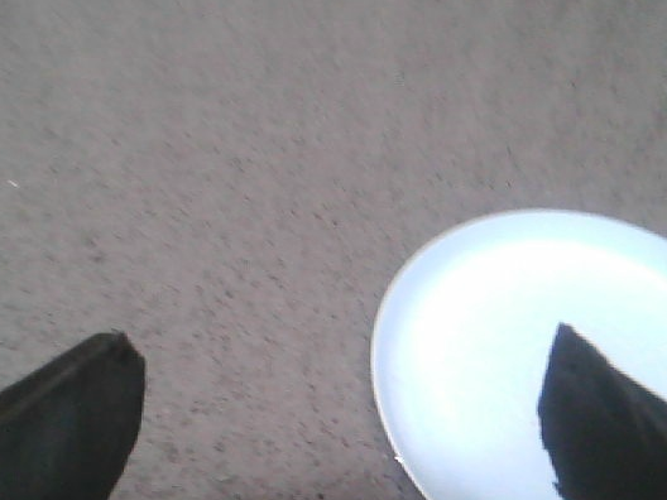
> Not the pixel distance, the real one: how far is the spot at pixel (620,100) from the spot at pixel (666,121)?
Somewhere around 1.3 inches.
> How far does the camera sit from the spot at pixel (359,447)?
It's 10.7 inches away.
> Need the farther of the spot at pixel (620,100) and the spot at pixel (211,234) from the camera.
Probably the spot at pixel (620,100).
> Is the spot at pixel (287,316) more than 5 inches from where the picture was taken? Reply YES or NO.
YES
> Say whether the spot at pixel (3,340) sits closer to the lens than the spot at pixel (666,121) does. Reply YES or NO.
YES
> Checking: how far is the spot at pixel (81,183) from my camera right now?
14.6 inches, roughly.
